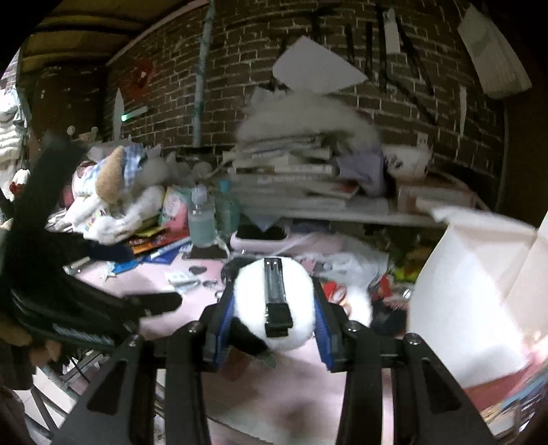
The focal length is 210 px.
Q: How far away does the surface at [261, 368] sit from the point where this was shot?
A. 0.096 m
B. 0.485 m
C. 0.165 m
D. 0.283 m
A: C
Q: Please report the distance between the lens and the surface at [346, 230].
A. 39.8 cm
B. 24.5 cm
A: A
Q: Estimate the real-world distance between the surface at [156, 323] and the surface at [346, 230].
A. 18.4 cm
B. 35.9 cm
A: B
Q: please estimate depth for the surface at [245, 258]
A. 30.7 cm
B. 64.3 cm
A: A
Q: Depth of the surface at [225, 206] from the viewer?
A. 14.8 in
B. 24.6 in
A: A
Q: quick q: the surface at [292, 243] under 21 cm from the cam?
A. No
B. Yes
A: A
